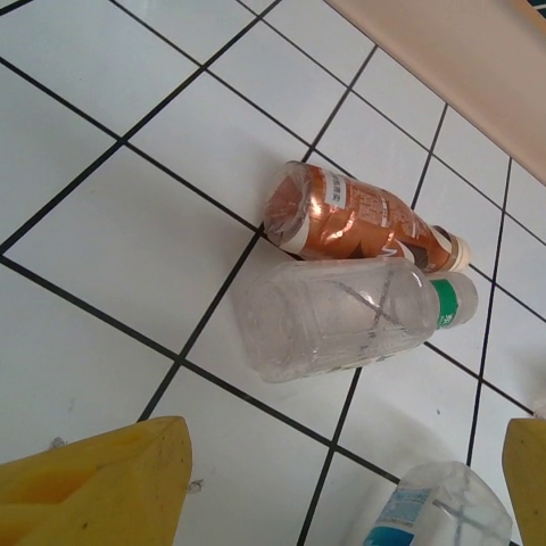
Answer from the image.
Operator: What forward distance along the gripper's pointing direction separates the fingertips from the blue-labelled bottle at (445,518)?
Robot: 2.7 inches
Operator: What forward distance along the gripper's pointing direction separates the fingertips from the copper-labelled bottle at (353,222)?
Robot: 7.2 inches
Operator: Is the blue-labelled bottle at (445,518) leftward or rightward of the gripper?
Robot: right
